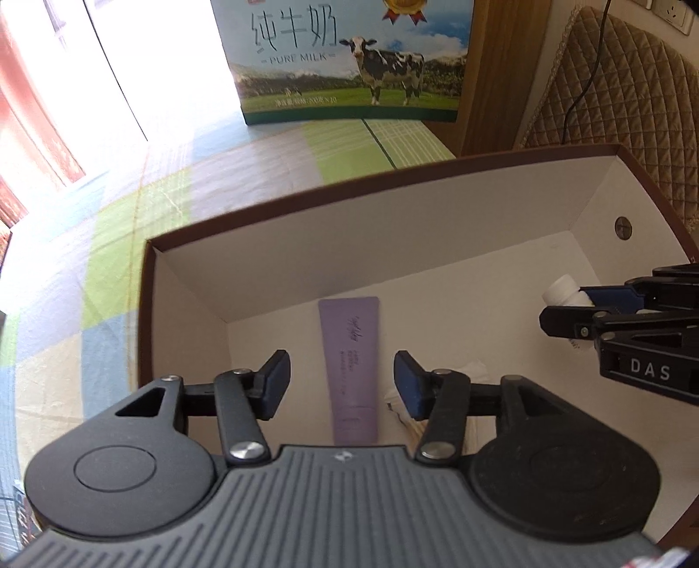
> Out of the milk carton seen at <350, 61> and the open box seen at <306, 206>, which is closer in?
the open box
> How far back is the spot at pixel <234, 96> relative to the spot at pixel <240, 28>, as seen by the camera?
roughly 6.6 inches
> I'd like the distance from the camera to the white bottle seen at <564, 291>.
roughly 6.1 inches
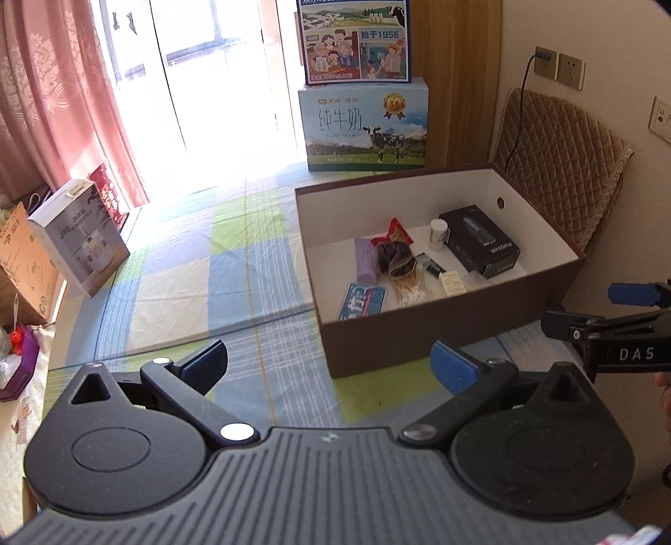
> Out of the white bottle seen at <438, 235> and the blue pack seen at <362, 301>, which is closer in?
the blue pack
> I'd like the distance from the camera to the red snack packet seen at <399, 232>.
roughly 18.6 inches
